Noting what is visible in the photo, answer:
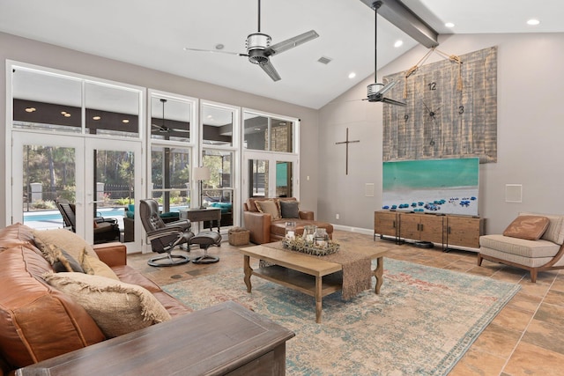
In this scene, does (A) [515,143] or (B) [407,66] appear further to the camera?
(B) [407,66]

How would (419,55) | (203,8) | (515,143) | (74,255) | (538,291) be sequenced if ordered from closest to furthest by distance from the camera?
1. (74,255)
2. (538,291)
3. (203,8)
4. (515,143)
5. (419,55)

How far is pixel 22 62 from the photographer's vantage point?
4473 mm

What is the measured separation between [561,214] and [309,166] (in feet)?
17.6

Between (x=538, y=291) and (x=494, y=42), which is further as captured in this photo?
(x=494, y=42)

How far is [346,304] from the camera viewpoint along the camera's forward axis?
129 inches

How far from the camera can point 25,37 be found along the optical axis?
4.50m

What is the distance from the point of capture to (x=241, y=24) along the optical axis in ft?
16.6

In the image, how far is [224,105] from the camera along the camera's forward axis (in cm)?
675

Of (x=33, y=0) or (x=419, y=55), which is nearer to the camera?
(x=33, y=0)

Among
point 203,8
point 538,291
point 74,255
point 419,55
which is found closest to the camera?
point 74,255

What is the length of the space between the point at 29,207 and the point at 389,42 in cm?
719

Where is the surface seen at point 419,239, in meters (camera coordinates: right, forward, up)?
(2.77, 6.23, -1.05)

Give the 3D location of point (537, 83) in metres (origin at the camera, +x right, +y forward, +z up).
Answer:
(4.40, 5.34, 1.81)

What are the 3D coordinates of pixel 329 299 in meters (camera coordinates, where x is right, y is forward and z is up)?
(0.52, 3.39, -1.23)

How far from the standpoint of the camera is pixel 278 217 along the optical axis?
6.90 meters

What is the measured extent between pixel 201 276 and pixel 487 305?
343 centimetres

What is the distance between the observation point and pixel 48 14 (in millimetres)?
4191

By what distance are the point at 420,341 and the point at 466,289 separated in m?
1.68

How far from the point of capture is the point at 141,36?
4.91 metres

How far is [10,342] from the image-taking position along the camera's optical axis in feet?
3.29

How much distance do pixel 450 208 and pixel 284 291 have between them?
4155 mm

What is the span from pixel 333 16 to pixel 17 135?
17.4 feet
